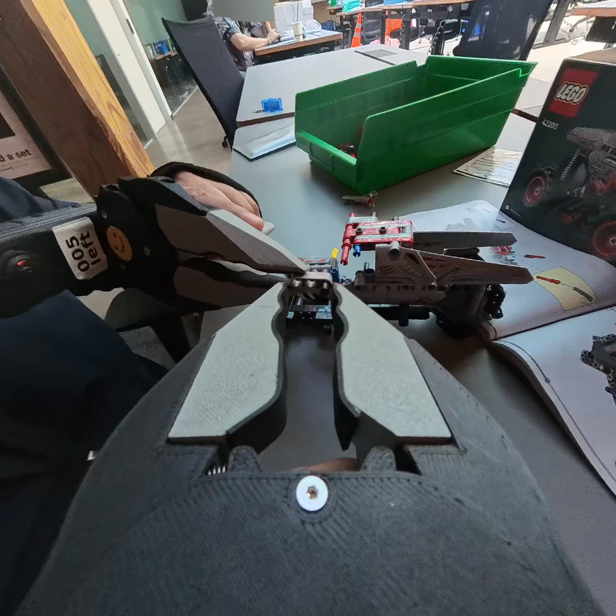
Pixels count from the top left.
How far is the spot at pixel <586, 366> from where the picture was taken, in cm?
17.8 centimeters
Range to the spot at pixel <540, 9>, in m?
1.014 meters
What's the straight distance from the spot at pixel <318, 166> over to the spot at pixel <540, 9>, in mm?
1336 millimeters
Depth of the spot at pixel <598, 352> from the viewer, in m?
0.182 meters
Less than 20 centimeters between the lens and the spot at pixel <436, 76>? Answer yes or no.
No
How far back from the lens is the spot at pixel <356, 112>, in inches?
19.6 inches
